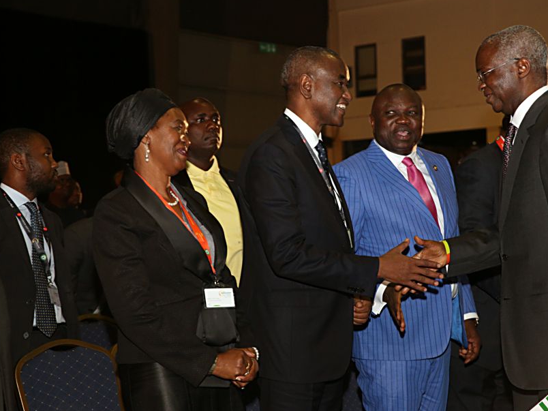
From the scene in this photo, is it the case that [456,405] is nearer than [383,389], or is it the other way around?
[383,389]

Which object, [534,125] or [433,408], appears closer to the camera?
[534,125]

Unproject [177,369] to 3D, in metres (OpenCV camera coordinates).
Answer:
(-0.34, 0.57, 2.68)

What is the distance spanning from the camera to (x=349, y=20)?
20828mm

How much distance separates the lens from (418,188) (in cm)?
362

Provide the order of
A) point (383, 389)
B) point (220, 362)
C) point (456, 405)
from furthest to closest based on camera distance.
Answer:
point (456, 405) > point (383, 389) > point (220, 362)

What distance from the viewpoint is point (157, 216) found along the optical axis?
2778mm

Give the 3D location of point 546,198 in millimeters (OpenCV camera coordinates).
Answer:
(973, -24, 2704)

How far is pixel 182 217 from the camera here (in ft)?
9.61

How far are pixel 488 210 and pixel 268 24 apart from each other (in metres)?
9.21

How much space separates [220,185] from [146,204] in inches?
73.4

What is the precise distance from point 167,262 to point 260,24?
1004 cm

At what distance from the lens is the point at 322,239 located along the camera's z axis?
2.94 metres

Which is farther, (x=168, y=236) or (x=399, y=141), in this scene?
(x=399, y=141)

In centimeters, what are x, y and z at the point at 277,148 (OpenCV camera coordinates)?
(1, -22, 294)

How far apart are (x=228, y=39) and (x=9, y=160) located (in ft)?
29.4

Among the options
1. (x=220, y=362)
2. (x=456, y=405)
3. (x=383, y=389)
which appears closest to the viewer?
(x=220, y=362)

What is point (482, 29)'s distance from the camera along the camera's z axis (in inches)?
732

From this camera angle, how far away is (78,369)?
3125 mm

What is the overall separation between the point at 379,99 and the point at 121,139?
1.56m

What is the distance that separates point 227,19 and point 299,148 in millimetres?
9336

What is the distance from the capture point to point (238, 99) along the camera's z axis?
1370 centimetres

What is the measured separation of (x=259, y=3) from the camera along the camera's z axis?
12207 millimetres
